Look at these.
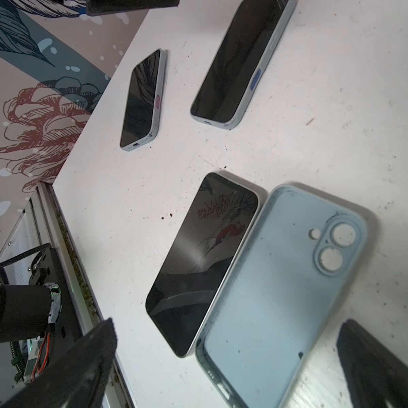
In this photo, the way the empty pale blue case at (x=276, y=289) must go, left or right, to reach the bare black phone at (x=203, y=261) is left.
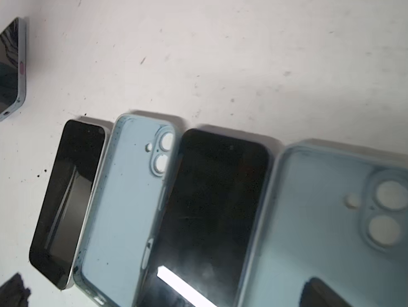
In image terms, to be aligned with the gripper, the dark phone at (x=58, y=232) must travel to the right.
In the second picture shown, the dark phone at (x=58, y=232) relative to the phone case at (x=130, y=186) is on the left.
